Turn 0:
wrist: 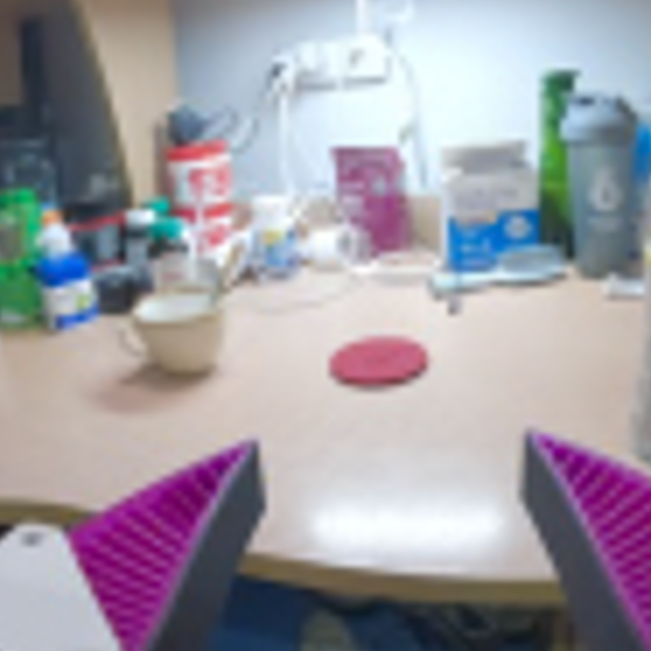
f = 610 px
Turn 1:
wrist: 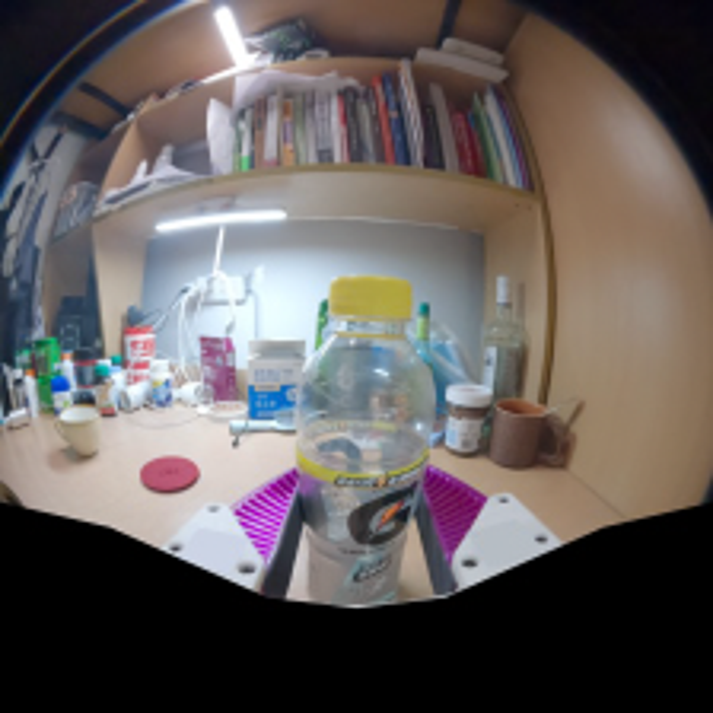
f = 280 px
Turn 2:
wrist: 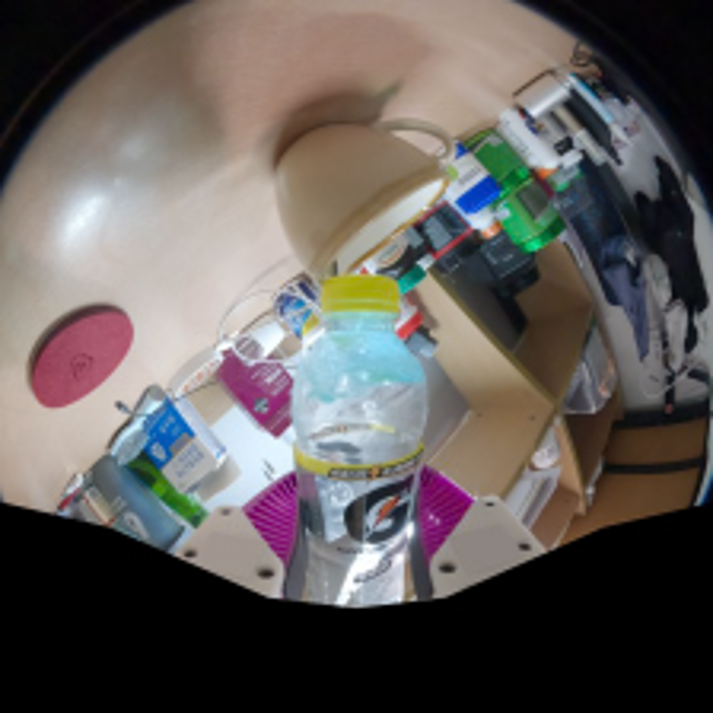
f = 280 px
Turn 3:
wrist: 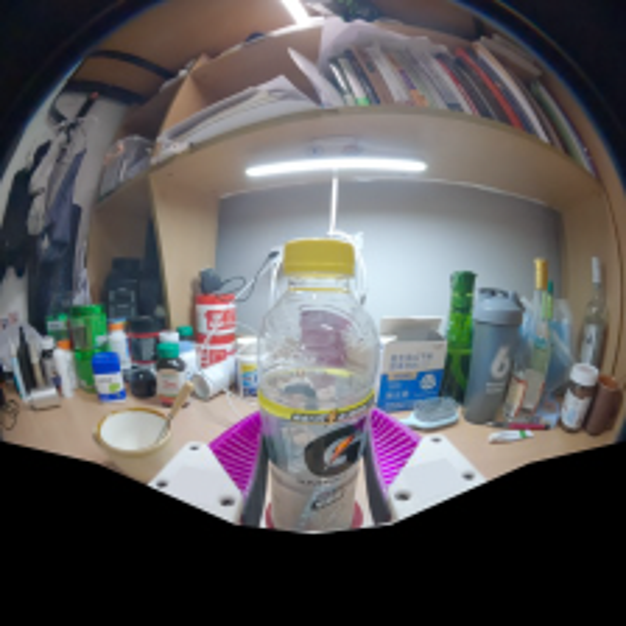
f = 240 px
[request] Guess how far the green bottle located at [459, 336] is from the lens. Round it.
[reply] 41cm
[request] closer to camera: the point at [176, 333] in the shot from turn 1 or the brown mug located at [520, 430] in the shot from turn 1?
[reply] The brown mug located at [520, 430] in the shot from turn 1
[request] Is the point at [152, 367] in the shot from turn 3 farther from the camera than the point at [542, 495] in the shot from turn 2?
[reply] Yes
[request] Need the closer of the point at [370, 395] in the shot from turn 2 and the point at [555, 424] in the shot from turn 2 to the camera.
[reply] The point at [370, 395] in the shot from turn 2
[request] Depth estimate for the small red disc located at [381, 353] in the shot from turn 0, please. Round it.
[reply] 60cm
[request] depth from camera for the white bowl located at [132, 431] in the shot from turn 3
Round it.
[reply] 20cm
